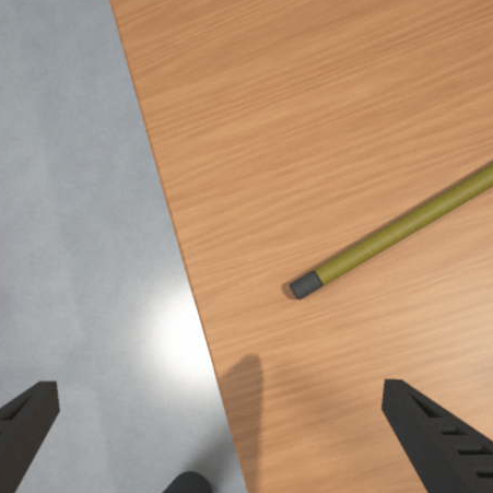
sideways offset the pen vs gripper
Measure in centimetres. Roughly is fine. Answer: right by 9 cm
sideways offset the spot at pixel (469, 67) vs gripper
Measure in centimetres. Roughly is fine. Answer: right by 13 cm
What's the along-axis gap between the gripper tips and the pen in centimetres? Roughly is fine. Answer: 8 cm
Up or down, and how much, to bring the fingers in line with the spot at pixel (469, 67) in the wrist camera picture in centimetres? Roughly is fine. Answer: up by 11 cm
